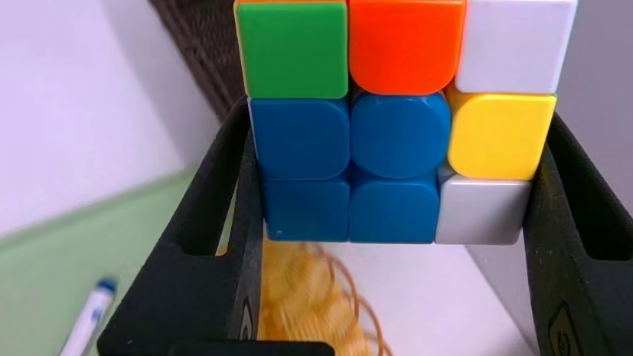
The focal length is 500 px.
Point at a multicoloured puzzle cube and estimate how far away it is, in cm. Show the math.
Location: (404, 20)
Opposite edges: (245, 80), (555, 86)
Span in the image = √((555 - 245)² + (86 - 80)²) = 310 px
Physical span ≈ 6.0 cm
Distance = focal length · physical span / span in the image = 500 · 6.0 / 310 = 9.7 cm
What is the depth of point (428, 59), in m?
0.092
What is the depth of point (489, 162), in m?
0.106
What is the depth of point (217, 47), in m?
0.491
